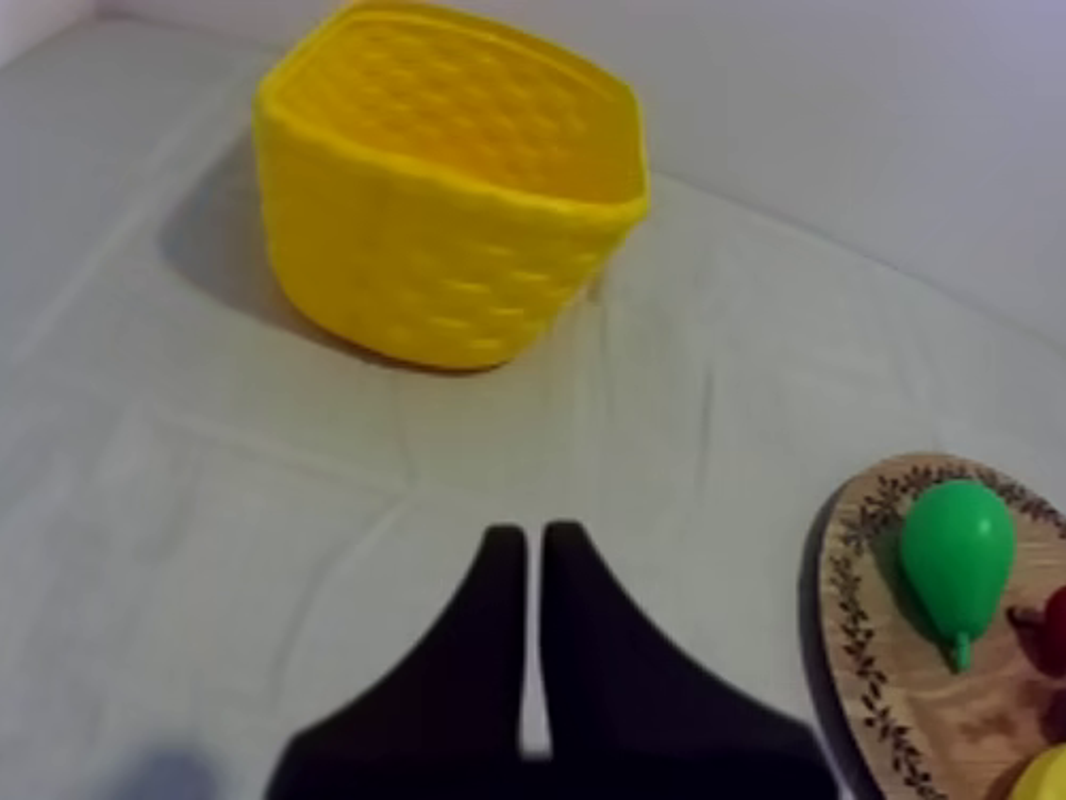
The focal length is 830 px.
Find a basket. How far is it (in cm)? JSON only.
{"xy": [445, 190], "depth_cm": 33.7}
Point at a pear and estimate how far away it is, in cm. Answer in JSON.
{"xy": [958, 558], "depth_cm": 37.8}
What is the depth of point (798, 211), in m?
0.687
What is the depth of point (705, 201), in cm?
67.9
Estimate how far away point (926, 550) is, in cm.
39.0
